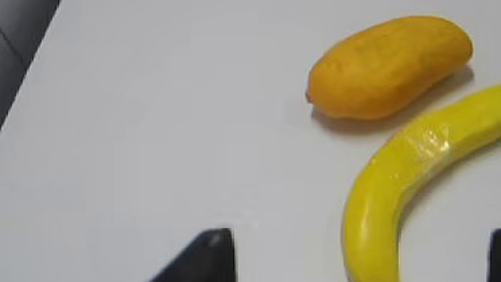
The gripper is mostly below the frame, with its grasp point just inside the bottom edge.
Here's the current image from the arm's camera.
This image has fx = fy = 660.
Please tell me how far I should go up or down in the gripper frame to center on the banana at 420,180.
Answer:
11.0 cm down.
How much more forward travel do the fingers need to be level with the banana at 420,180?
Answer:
Approx. 25.3 cm.
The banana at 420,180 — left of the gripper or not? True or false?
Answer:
False.
